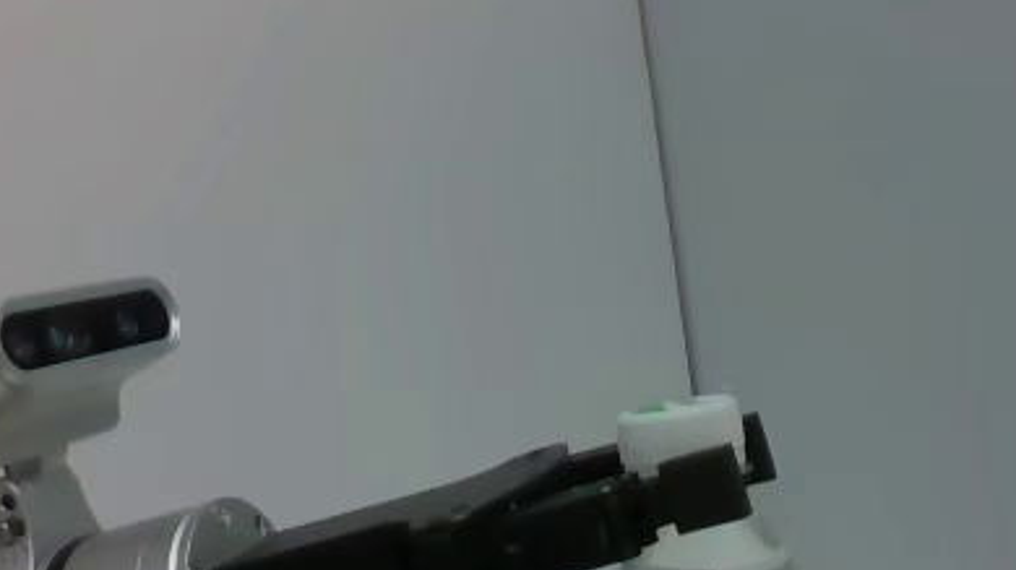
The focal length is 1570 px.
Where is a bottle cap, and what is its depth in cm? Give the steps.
Location: (657, 433)
Edge pixels: (617, 439), (742, 428)
Span in pixels = √((742 − 617)² + (439 − 428)²) = 125 px
Actual span ≈ 3.4 cm
Depth = focal length × actual span ÷ span in pixels = 1570 × 3.4 ÷ 125 = 42.7 cm
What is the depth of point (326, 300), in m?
0.857
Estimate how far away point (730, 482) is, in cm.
41.3
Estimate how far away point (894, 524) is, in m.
0.801
